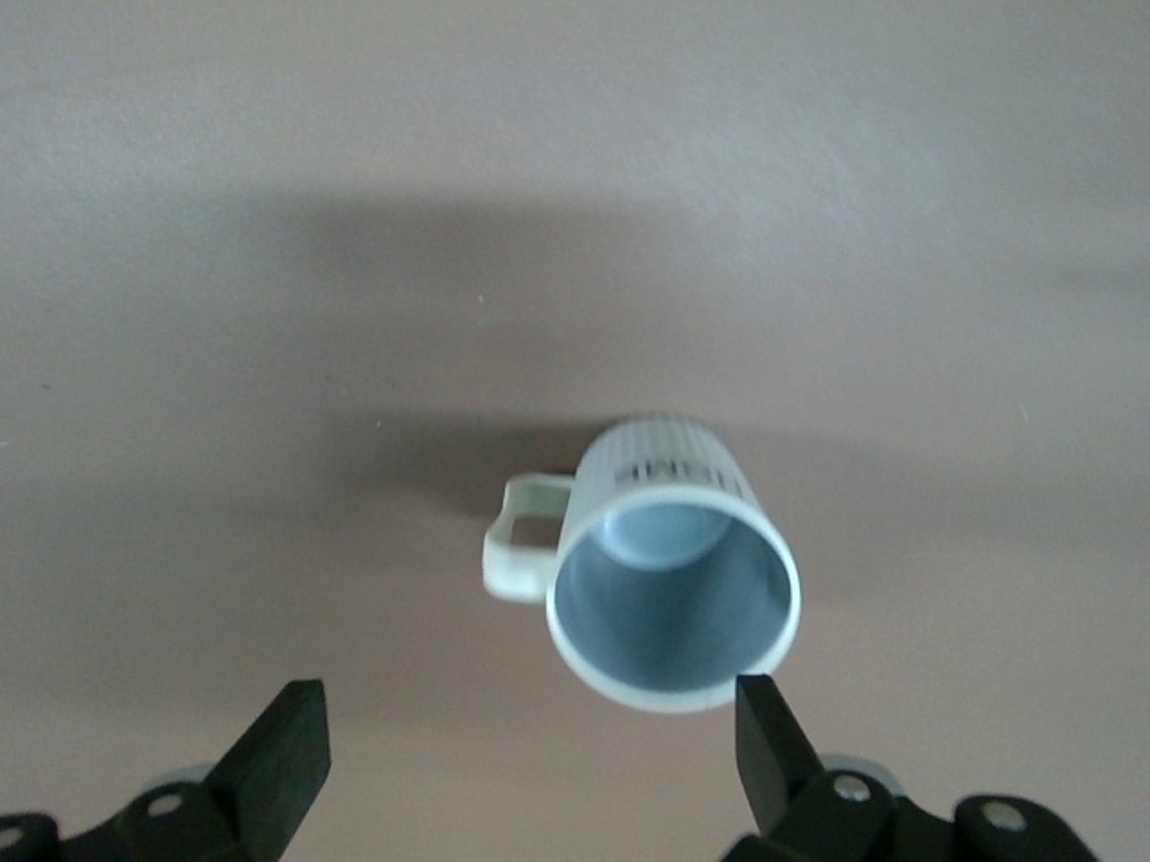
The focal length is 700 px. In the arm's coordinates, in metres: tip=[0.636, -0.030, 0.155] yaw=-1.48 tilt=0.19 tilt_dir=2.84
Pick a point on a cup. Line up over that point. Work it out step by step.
Cup: at (669, 579)
Going straight down, the gripper lands at: (560, 550)
Offset right in the picture: about 0.043 m
Offset up in the picture: about -0.050 m
Picture right, in the arm's axes = (cos(yaw), sin(yaw)) = (cos(-1.48), sin(-1.48)) = (0.091, -0.996)
Picture up, in the arm's axes = (-sin(yaw), cos(yaw)) = (0.996, 0.091)
Move = offset right * picture right + offset up * picture up = 0.043 * (0.091, -0.996) + (-0.050) * (0.996, 0.091) = (-0.046, -0.047) m
Target = tip + move = (0.636, -0.030) + (-0.046, -0.047) = (0.590, -0.077) m
Length of the move = sqrt((-0.046)^2 + (-0.047)^2) = 0.066 m
Already lined up (within 0.02 m)? 0.066 >= 0.02, so no
